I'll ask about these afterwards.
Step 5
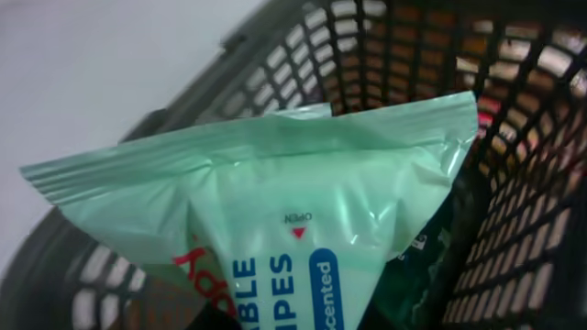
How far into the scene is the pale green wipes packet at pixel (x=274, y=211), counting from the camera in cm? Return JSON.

{"value_cm": 7.8}

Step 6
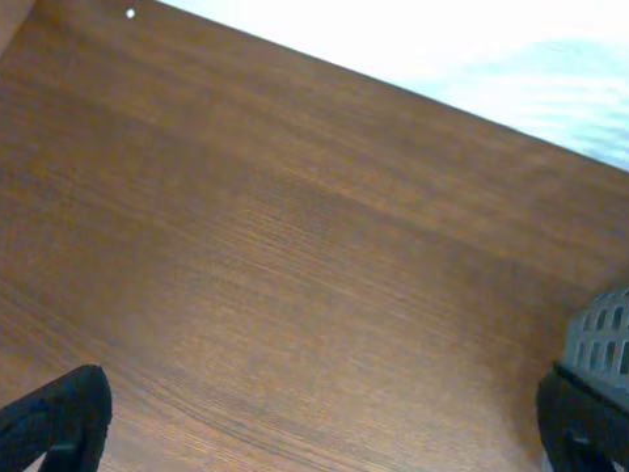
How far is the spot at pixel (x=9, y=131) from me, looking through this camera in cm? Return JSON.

{"value_cm": 48.9}

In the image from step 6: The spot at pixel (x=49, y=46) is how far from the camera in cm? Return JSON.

{"value_cm": 51.3}

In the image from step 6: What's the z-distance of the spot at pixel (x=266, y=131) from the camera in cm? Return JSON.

{"value_cm": 48.7}

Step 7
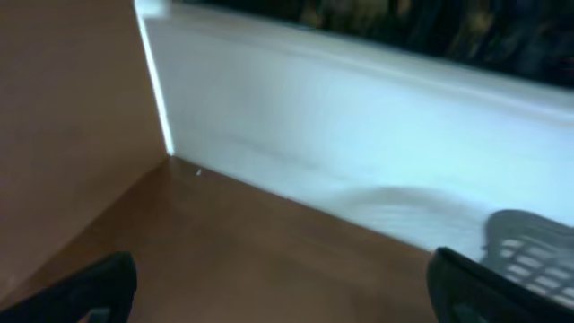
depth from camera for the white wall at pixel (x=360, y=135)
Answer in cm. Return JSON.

{"value_cm": 55.4}

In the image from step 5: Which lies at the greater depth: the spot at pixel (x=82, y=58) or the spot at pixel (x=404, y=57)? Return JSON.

{"value": "spot at pixel (x=404, y=57)"}

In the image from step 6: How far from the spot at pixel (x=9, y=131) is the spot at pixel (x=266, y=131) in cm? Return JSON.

{"value_cm": 28.8}

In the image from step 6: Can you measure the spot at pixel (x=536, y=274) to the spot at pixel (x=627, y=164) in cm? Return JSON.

{"value_cm": 16.7}

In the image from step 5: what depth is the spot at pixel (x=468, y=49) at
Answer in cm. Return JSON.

{"value_cm": 30.1}

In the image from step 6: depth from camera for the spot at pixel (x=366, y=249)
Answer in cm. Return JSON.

{"value_cm": 45.6}

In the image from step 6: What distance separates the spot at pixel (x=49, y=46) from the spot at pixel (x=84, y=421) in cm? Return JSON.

{"value_cm": 56.7}

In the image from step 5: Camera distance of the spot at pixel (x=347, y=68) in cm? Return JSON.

{"value_cm": 40.4}

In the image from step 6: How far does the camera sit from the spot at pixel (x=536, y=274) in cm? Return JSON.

{"value_cm": 44.8}

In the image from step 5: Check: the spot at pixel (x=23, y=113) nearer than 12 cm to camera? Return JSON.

{"value": false}

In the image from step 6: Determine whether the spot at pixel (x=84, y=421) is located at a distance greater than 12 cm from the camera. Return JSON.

{"value": false}

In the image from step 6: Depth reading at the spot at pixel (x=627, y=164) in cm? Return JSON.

{"value_cm": 46.1}

